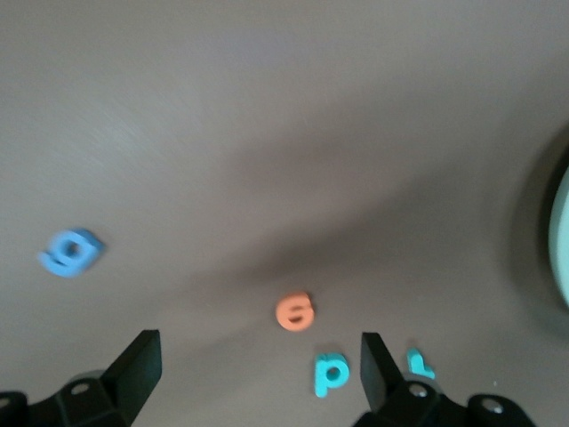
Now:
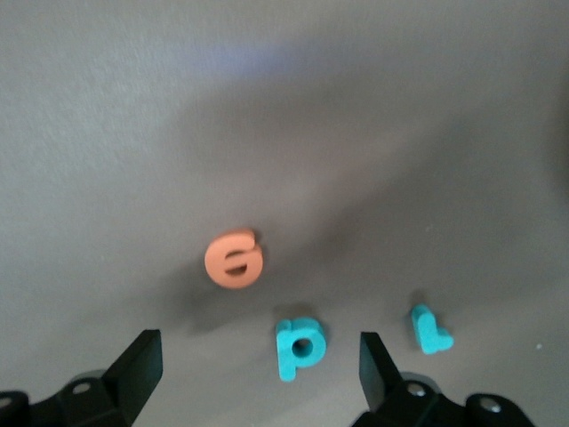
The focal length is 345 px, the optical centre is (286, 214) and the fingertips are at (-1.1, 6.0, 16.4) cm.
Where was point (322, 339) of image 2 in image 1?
[346, 368]
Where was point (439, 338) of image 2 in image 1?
[425, 372]
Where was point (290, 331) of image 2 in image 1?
[325, 361]
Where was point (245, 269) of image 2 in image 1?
[302, 319]
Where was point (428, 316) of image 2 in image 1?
[418, 356]
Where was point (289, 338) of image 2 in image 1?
[324, 366]
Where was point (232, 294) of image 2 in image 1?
[289, 334]
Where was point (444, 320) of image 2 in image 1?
[428, 360]
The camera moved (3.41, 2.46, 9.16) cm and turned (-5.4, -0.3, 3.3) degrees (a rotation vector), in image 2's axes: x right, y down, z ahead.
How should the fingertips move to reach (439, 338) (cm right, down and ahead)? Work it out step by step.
Match in image 1: (425, 372)
Lens distortion: small
Corrected for the turn = (425, 372) rotated by (5.4, 0.3, -3.3) degrees = (430, 327)
Disparity in y = 327 - 338 = -11 px
Pixels from centre = 327 - 214 = 113 px
Depth = (focal length * move down - pixels from centre * move ahead) / disparity = (345 * 2.46 - 113 * 9.16) / (-11) = (848.7 - 1035.08) / (-11) = -186.38 / (-11) = 16.9 cm
Right of the camera = (x - centre x) * depth / focal length = (439 - 286) * 16.9 / 345 = 7.5 cm
Down from the camera = (y - centre y) * depth / focal length = (338 - 214) * 16.9 / 345 = 6.1 cm
Offset = (right, down, depth) - fingertips = (7.5, 6.1, 16.9) - (-1.1, 6.0, 16.4) = (8.6, 0.1, 0.5) cm
Between the fingers? no
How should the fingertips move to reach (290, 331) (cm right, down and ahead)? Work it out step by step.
Match in image 1: (325, 361)
Lens distortion: small
Corrected for the turn = (325, 361) rotated by (5.4, 0.3, -3.3) degrees = (333, 322)
Disparity in x = 333 - 290 = 43 px
Pixels from centre = 333 - 286 = 47 px
Depth = (focal length * move right - pixels from centre * move ahead) / disparity = (345 * 3.41 - 47 * 9.16) / 43 = (1176.45 - 430.52) / 43 = 745.93 / 43 = 17.3 cm
Right of the camera = (x - centre x) * depth / focal length = (290 - 286) * 17.3 / 345 = 0.2 cm
Down from the camera = (y - centre y) * depth / focal length = (331 - 214) * 17.3 / 345 = 5.9 cm
Offset = (right, down, depth) - fingertips = (0.2, 5.9, 17.3) - (-1.1, 6.0, 16.4) = (1.3, -0.1, 0.9) cm
Between the fingers? maybe
